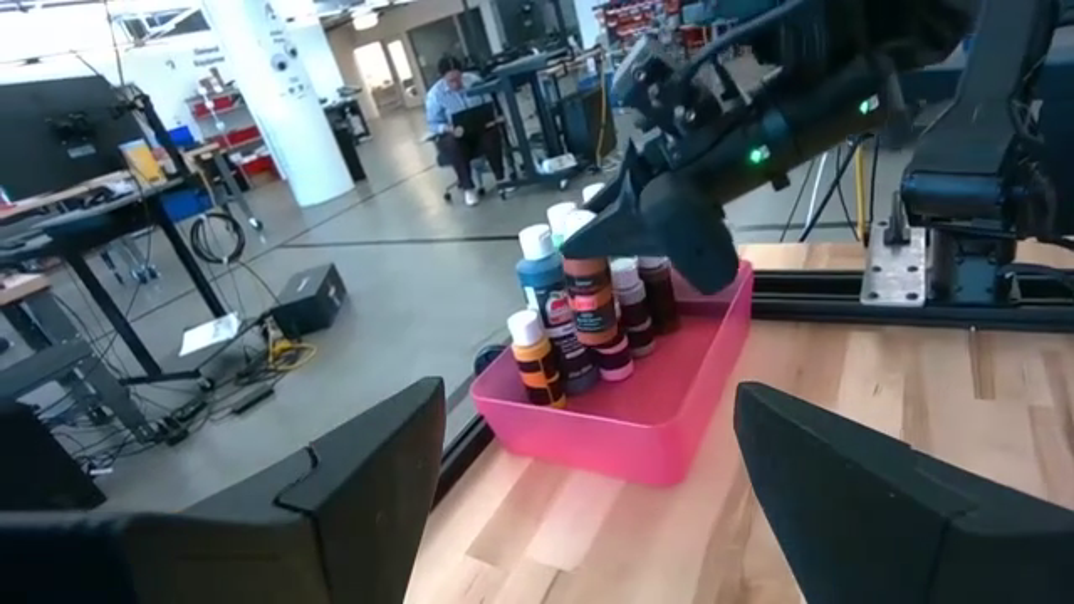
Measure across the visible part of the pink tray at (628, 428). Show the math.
Actual size ≈ 21.3 cm
Opposite edges: (507, 449), (734, 363)
Apparent size = √((734 − 507)² + (449 − 363)²) = 243 px
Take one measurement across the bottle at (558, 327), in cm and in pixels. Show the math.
Actual size ≈ 16.1 cm
Opposite edges: (527, 229), (580, 394)
Apparent size = √((580 − 527)² + (394 − 229)²) = 173 px
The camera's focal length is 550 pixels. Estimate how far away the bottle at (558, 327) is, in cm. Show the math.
Depth = focal length × actual size ÷ apparent size = 550 × 16.1 ÷ 173 = 51.2 cm
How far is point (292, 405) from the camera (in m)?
2.406
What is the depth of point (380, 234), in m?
4.404
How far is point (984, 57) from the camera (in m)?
0.401
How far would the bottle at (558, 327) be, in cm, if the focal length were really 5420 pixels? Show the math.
Depth = focal length × actual size ÷ apparent size = 5420 × 16.1 ÷ 173 = 504.4 cm
